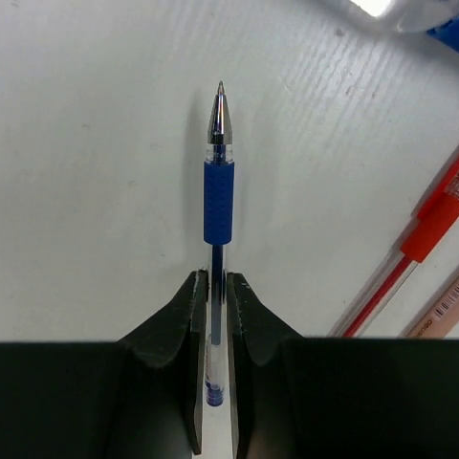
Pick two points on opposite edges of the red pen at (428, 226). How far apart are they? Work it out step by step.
Physical size ≈ 1.2 cm
Opposite edges: (416, 217), (442, 236)
Size in pixels = √((442 - 416)² + (236 - 217)²) = 32 px
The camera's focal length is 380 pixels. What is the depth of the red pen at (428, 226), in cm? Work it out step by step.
Distance = focal length · physical size / size in pixels = 380 · 1.2 / 32 = 14.2 cm
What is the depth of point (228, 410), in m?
0.19
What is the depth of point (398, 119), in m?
0.14
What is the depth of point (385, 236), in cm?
16.0
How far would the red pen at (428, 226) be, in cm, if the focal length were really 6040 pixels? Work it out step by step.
Distance = focal length · physical size / size in pixels = 6040 · 1.2 / 32 = 226.5 cm
